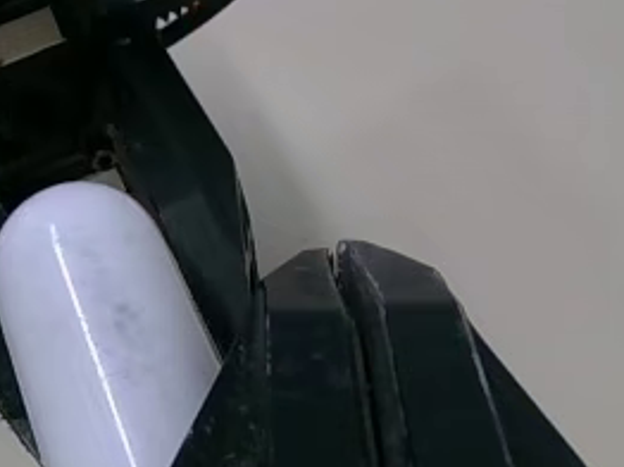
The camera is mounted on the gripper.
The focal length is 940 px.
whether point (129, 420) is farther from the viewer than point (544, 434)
yes

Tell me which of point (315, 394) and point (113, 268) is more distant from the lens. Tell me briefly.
Of the pair point (315, 394) and point (113, 268), the one farther out is point (113, 268).

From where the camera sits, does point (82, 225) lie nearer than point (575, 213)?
yes

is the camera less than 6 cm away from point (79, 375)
no

